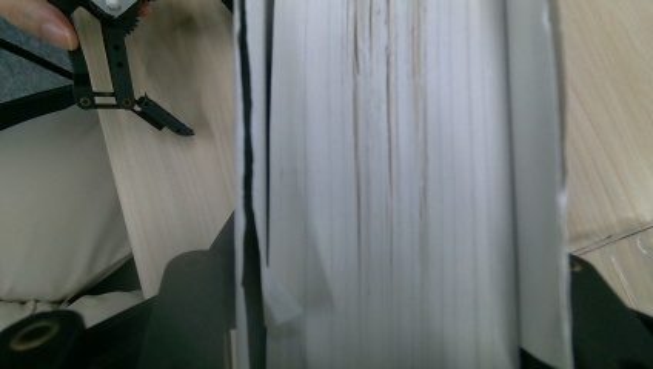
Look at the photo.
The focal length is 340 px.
camera depth of pixel (142, 157) ... 260mm
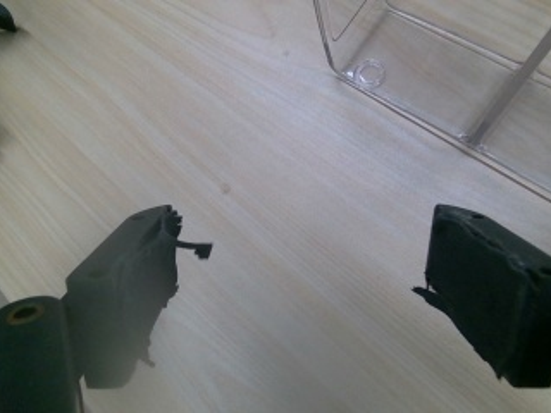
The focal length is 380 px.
camera depth of pixel (286, 219) ... 199mm
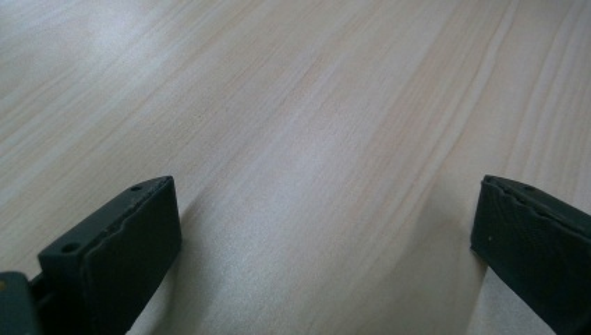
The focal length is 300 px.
camera depth of pixel (565, 186) ... 107mm
